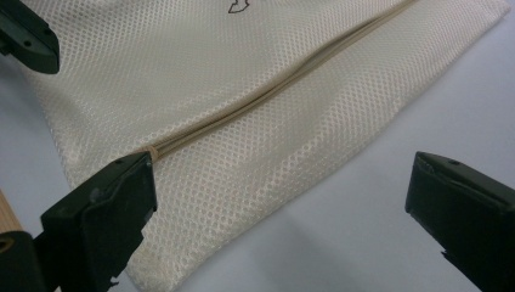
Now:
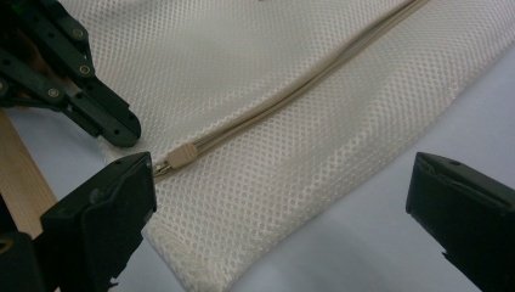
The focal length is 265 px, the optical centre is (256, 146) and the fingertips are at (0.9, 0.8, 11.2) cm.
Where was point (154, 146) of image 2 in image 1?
[113, 144]
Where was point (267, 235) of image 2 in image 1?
[220, 233]
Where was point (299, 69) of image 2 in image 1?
[261, 79]
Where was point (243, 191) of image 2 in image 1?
[200, 191]
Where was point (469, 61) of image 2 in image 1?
[410, 80]
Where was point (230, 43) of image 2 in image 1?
[197, 50]
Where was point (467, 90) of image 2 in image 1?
[407, 105]
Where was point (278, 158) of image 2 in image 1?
[236, 161]
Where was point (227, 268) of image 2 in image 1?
[179, 265]
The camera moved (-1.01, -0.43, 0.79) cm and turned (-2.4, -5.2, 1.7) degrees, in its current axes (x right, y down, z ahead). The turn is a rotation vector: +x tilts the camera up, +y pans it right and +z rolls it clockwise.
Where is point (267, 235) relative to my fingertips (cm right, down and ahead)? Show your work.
In image 1: (220, 233)
Lens distortion: small
Without the rotation = (220, 233) rotated by (2.4, 5.2, -1.7) degrees = (247, 221)
Shift in x = 247 − 267 = -20 px
Pixels from centre = 247 − 256 = -9 px
Depth = (focal length × move right − pixels from centre × move ahead) ÷ shift = (265 × (-1.01) − (-9) × 0.79) ÷ (-20) = (-267.65 − (-7.11)) ÷ (-20) = -260.54 ÷ (-20) = 13.0 cm
Right of the camera = (x − centre x) × depth ÷ focal length = (267 − 256) × 13.0 ÷ 265 = 0.5 cm
Down from the camera = (y − centre y) × depth ÷ focal length = (235 − 146) × 13.0 ÷ 265 = 4.4 cm
From the fingertips = (right, down, depth) − fingertips = (0.5, 4.4, 13.0) − (0.9, 0.8, 11.2) = (-0.4, 3.6, 1.8) cm
Would closing now pinch that exact spot? no
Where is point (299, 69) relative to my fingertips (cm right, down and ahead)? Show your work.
In image 1: (261, 79)
Lens distortion: small
Without the rotation = (261, 79) rotated by (2.4, 5.2, -1.7) degrees = (283, 66)
Shift in x = 283 − 299 = -16 px
Pixels from centre = 283 − 256 = 27 px
Depth = (focal length × move right − pixels from centre × move ahead) ÷ shift = (265 × (-1.01) − 27 × 0.79) ÷ (-16) = (-267.65 − 21.33) ÷ (-16) = -288.98 ÷ (-16) = 18.1 cm
Right of the camera = (x − centre x) × depth ÷ focal length = (299 − 256) × 18.1 ÷ 265 = 2.9 cm
Down from the camera = (y − centre y) × depth ÷ focal length = (69 − 146) × 18.1 ÷ 265 = -5.3 cm
From the fingertips = (right, down, depth) − fingertips = (2.9, -5.3, 18.1) − (0.9, 0.8, 11.2) = (2.0, -6.1, 6.9) cm
Would closing now pinch that exact spot? no
